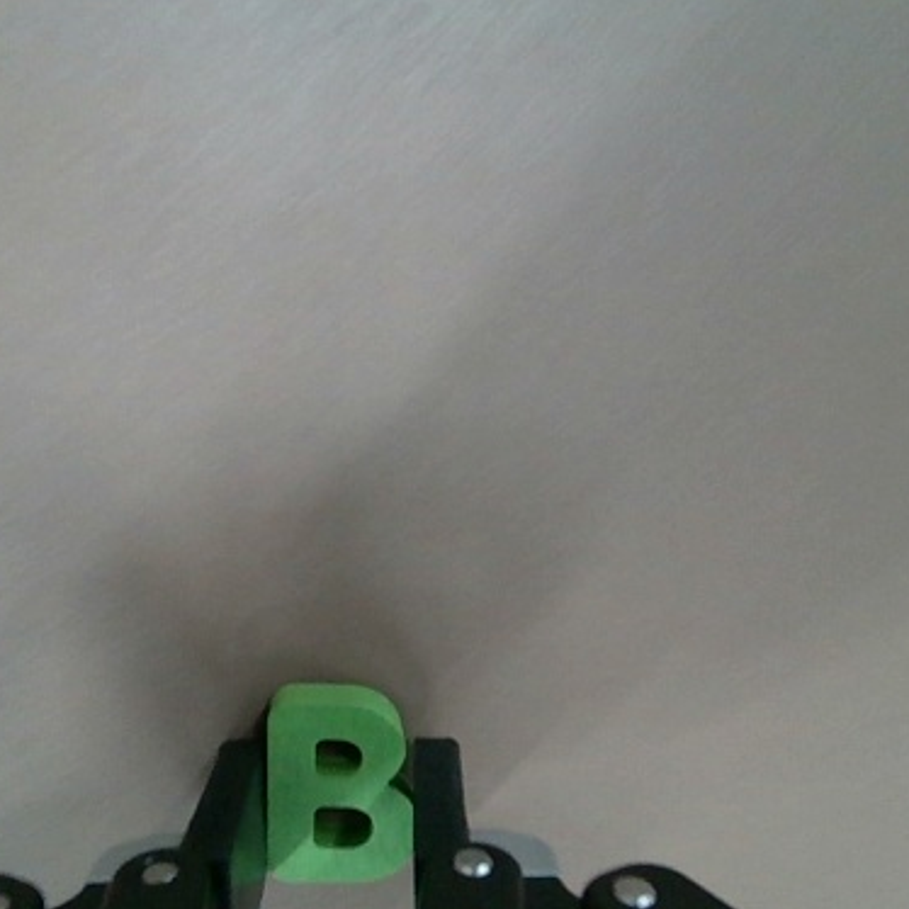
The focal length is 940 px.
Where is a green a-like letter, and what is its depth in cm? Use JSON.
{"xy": [341, 822], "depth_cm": 15.6}
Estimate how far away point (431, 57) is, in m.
0.15
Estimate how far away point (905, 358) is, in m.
0.17
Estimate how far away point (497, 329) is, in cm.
15.6
